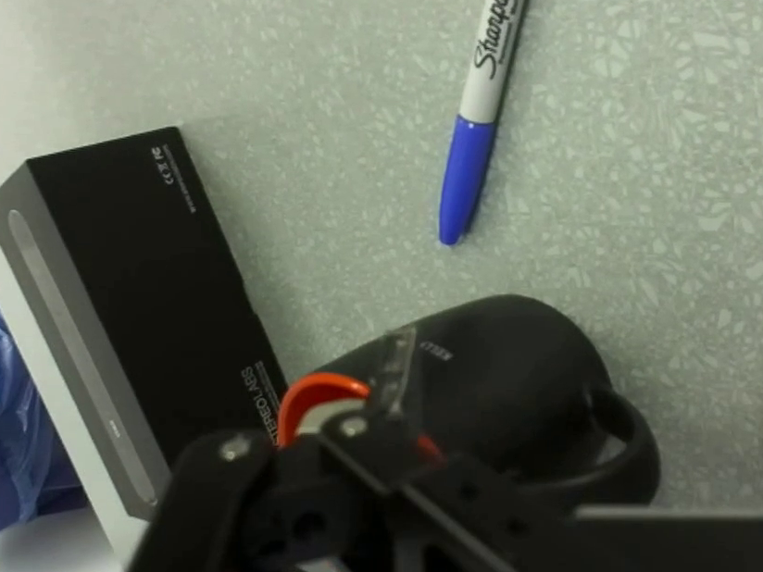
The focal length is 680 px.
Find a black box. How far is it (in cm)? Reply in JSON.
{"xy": [102, 217], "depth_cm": 33.1}
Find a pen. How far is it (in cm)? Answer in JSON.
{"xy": [472, 141], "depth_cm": 23.1}
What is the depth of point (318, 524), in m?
0.115
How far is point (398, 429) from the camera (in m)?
0.116
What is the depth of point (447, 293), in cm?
27.8
